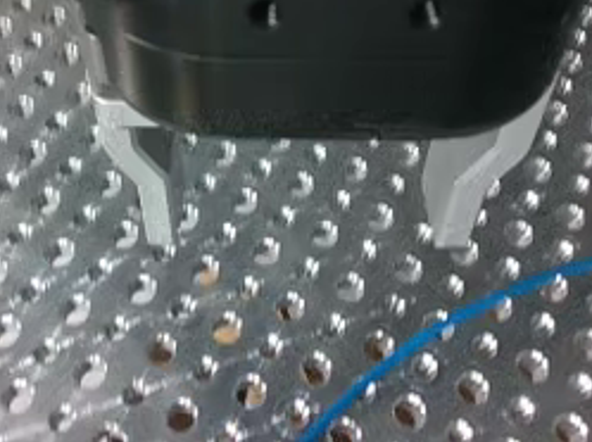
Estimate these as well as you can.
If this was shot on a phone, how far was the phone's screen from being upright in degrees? ~59°.
